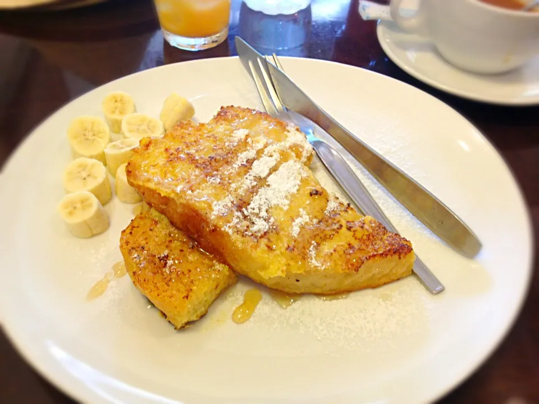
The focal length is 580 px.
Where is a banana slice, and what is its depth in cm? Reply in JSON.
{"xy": [83, 214], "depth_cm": 28.4}
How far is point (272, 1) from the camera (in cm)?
46.5
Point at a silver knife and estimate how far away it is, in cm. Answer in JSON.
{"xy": [372, 161], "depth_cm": 31.5}
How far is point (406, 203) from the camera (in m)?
0.303
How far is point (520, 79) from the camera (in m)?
0.382
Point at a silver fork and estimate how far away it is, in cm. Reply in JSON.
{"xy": [333, 164], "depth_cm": 32.6}
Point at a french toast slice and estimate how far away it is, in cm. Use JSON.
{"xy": [263, 206], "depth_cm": 28.5}
